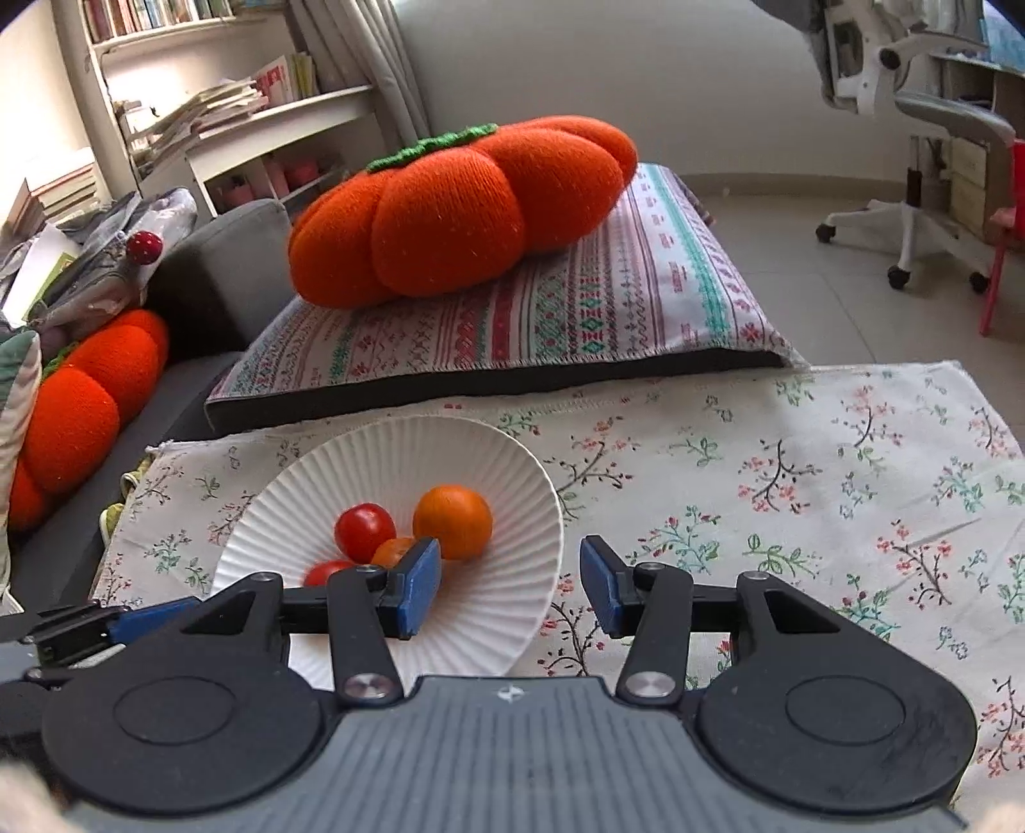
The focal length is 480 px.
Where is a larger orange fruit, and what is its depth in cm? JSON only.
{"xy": [453, 516], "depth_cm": 24.0}
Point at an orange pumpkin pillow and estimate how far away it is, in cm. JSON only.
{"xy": [435, 218], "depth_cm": 31.9}
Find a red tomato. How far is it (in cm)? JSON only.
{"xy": [364, 527], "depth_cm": 26.6}
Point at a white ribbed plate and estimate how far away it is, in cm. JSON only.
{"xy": [489, 609], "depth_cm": 22.0}
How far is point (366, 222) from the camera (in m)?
0.349
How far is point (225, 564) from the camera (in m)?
0.255
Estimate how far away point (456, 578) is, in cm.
25.1
